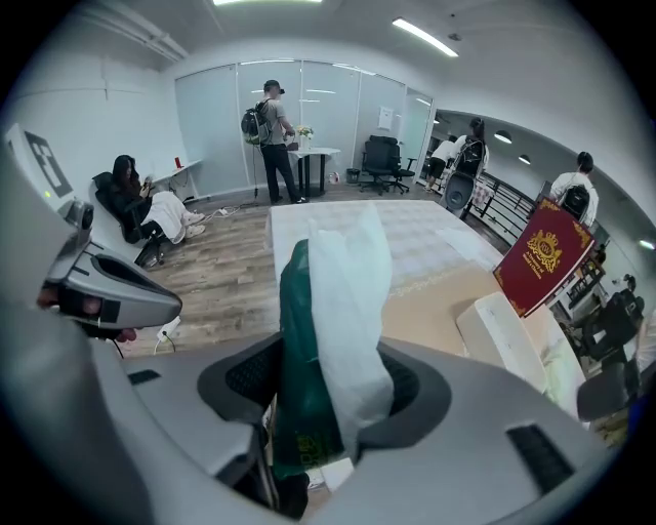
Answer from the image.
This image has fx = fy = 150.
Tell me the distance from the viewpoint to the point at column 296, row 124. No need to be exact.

2.2 m

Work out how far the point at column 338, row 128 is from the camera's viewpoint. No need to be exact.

2.5 m

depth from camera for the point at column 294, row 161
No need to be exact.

2.0 m

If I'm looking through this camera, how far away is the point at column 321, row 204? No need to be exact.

0.5 m

